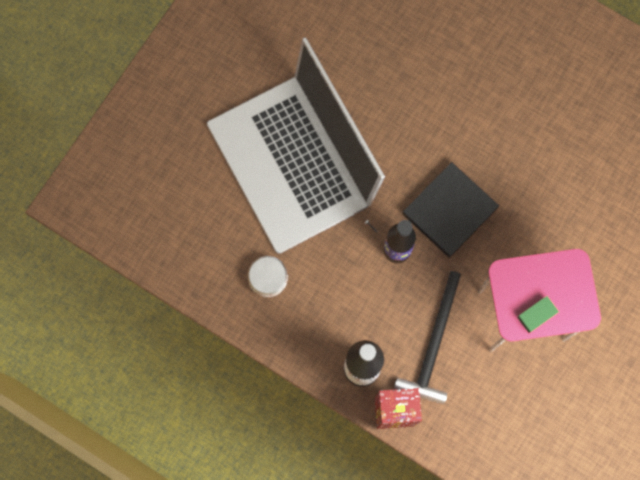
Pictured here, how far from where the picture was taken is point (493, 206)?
8.887 ft

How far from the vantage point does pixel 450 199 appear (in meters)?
2.712

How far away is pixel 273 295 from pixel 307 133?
37.1cm

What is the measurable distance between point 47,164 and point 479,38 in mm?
1379

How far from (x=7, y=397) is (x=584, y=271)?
1.192 metres

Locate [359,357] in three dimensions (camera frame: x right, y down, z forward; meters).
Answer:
(0.077, 0.228, 2.412)

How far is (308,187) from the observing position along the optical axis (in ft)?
8.967

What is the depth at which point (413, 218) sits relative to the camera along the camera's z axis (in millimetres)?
2702

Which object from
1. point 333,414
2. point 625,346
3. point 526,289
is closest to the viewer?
point 526,289

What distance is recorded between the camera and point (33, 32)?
3.641 m

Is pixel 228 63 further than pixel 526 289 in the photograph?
Yes

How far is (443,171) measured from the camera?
8.939 ft

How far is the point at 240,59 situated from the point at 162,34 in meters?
0.187

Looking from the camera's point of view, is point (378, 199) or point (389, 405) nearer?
point (389, 405)

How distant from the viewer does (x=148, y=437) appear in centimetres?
340.0

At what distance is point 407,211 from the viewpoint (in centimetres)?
270.5

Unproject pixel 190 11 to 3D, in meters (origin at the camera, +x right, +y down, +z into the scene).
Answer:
(-0.294, -0.519, 2.829)
